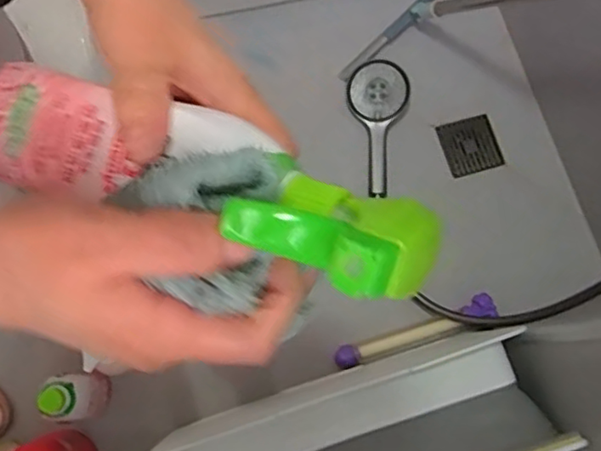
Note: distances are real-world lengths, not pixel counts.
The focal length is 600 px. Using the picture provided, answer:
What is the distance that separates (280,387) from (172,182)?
2.570ft

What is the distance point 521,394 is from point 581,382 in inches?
3.24

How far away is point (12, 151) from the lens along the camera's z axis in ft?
0.896

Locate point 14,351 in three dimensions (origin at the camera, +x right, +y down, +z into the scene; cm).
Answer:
(-47.3, 20.8, 97.2)

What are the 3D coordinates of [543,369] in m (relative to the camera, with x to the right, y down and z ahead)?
(0.289, 0.171, 0.723)

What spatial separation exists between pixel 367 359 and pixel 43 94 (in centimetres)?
76.7

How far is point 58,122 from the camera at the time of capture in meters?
0.263

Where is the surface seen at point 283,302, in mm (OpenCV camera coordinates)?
(-6, 28, 215)

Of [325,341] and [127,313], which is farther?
[325,341]

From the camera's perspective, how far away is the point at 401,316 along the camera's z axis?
0.992 meters

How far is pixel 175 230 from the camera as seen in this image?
0.195m

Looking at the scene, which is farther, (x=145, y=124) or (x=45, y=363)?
(x=45, y=363)

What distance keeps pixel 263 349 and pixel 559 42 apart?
953 mm

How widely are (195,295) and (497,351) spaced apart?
0.627 metres

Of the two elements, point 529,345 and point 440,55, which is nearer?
point 529,345

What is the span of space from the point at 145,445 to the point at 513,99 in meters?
0.855

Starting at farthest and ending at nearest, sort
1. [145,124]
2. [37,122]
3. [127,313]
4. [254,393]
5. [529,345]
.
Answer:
[254,393], [529,345], [37,122], [145,124], [127,313]

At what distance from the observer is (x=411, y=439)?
76.4 centimetres

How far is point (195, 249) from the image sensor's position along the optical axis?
0.639ft

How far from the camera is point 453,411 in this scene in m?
0.763

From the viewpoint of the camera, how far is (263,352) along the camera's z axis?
211 mm

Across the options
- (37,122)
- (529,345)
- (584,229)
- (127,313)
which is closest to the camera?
(127,313)

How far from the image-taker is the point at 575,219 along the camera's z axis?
1.054 metres
